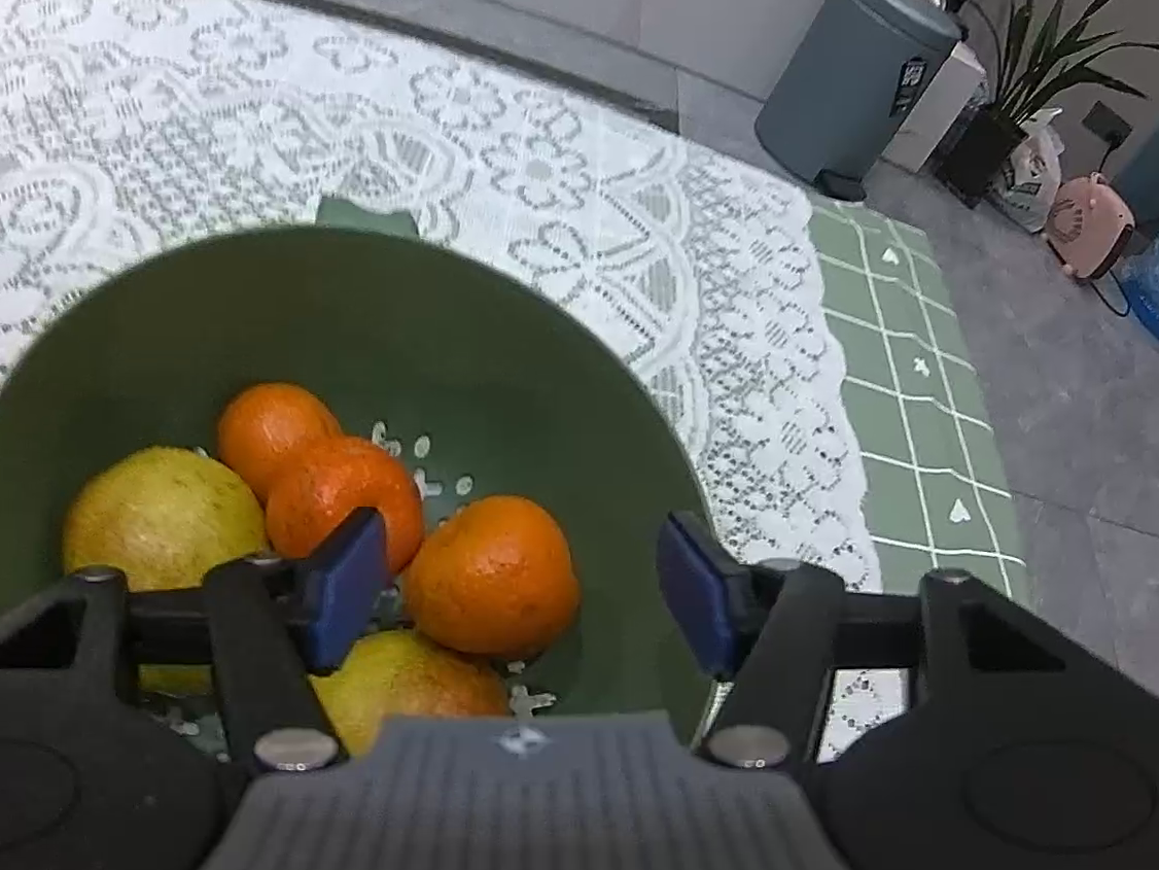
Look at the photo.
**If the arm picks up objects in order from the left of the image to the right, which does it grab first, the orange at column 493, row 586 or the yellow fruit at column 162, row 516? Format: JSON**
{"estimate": "the yellow fruit"}

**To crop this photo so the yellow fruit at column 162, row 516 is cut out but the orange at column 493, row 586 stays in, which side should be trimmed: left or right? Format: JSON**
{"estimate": "left"}

